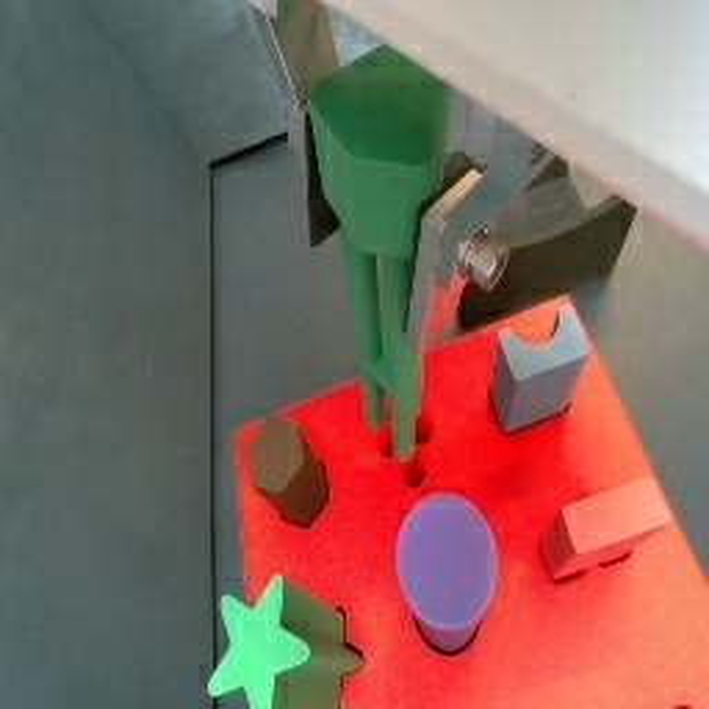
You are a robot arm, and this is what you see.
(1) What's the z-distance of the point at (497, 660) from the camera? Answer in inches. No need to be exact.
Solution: 8 in
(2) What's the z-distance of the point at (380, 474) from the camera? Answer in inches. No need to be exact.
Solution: 10 in
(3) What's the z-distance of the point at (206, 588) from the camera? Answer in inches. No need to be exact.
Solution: 12 in
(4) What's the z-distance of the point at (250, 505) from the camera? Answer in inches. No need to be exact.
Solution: 11 in
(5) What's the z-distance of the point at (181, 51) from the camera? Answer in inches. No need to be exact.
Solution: 17 in
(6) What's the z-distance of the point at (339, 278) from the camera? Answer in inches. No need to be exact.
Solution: 15 in
